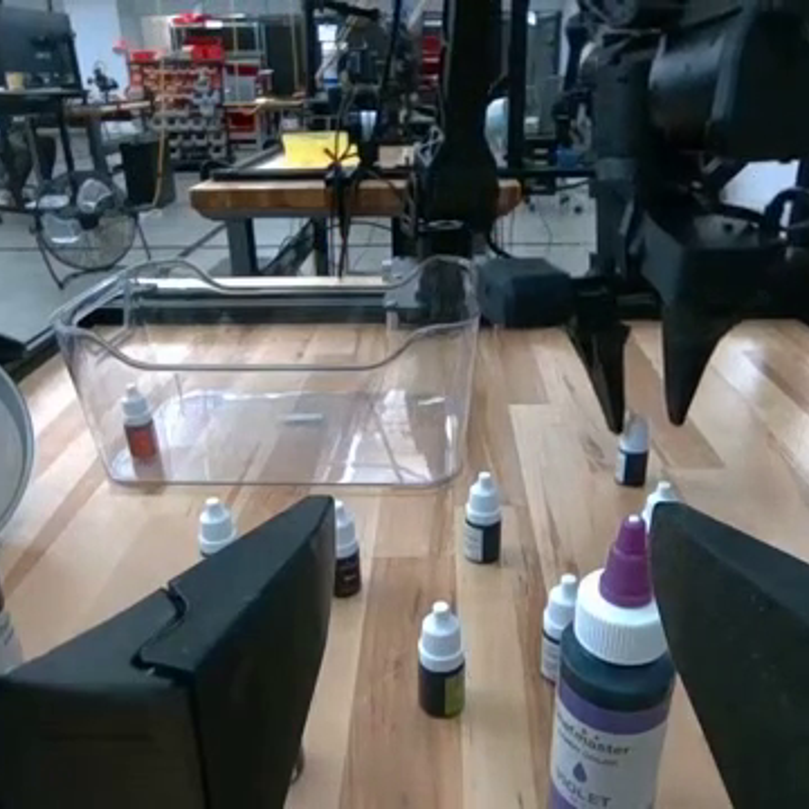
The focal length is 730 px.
From the tips of the fingers, how far forward along the approach axis is the purple-capped bottle seen at (619, 673) (inches)? Round it. Return JSON.
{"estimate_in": 2}
The purple-capped bottle seen at (619, 673) — left of the gripper or not? Return JSON.
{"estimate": false}
As viewed from the wrist camera, by how much is the purple-capped bottle seen at (619, 673) above or below the gripper's line (inches)? Round it. Return JSON. Use signs: + is down.
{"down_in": 3}
